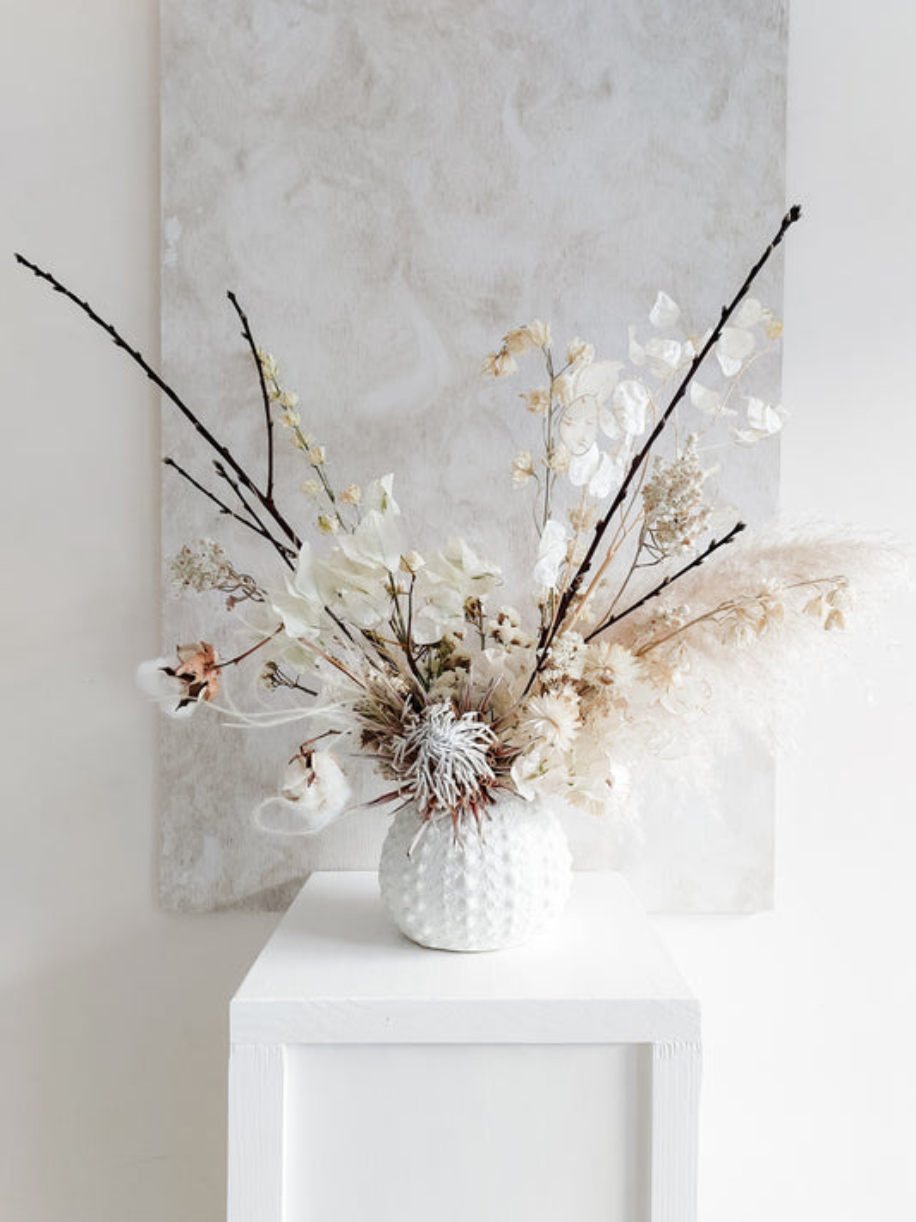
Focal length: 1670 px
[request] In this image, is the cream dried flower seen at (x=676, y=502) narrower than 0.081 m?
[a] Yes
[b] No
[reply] [a]
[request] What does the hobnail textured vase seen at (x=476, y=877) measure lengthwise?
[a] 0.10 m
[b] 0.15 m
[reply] [b]
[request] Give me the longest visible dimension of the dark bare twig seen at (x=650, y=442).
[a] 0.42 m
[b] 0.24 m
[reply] [a]
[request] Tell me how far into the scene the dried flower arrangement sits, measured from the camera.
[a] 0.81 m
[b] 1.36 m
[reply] [b]
